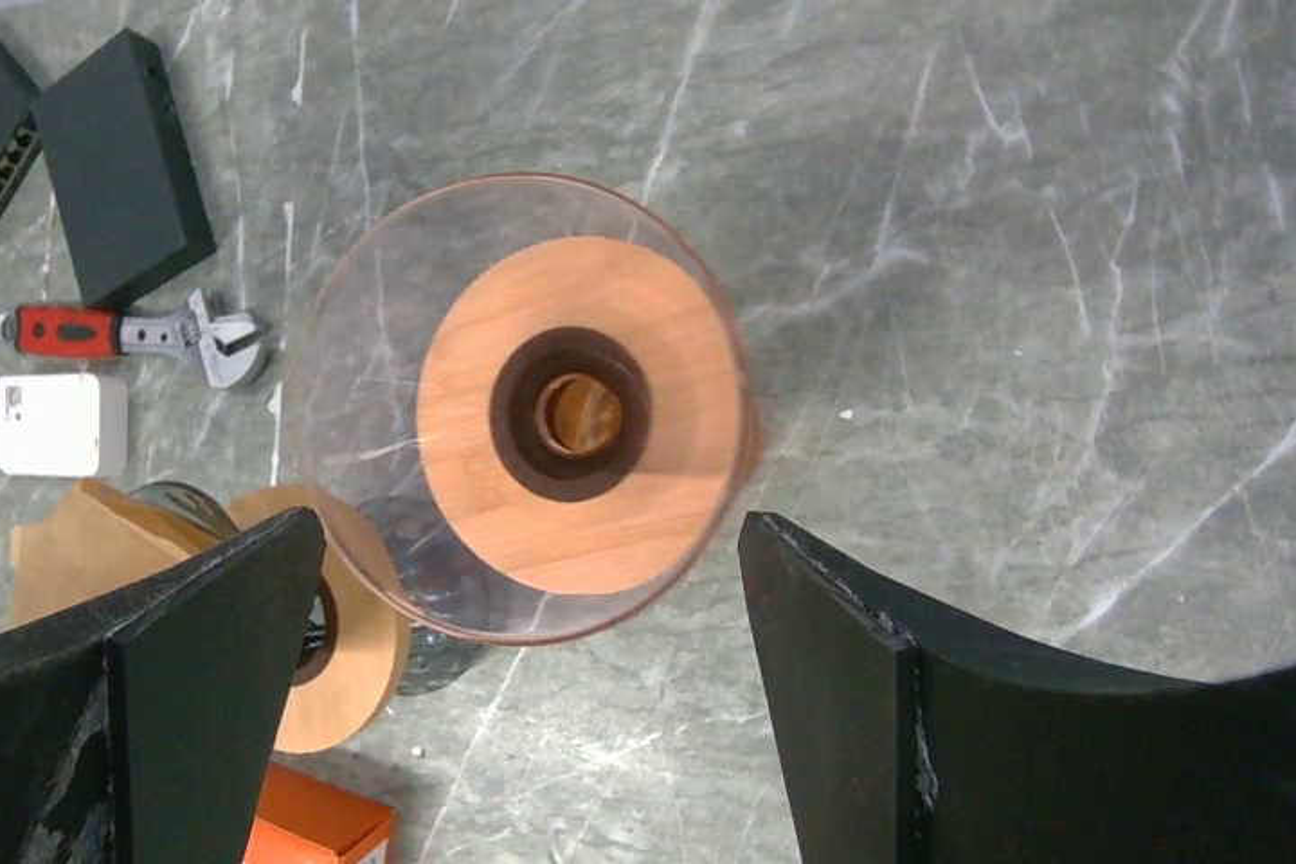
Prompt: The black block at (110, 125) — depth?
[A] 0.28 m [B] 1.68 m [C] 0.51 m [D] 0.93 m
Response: C

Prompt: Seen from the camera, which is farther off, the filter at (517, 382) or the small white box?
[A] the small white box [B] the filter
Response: A

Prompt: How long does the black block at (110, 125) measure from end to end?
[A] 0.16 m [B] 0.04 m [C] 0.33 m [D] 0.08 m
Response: A

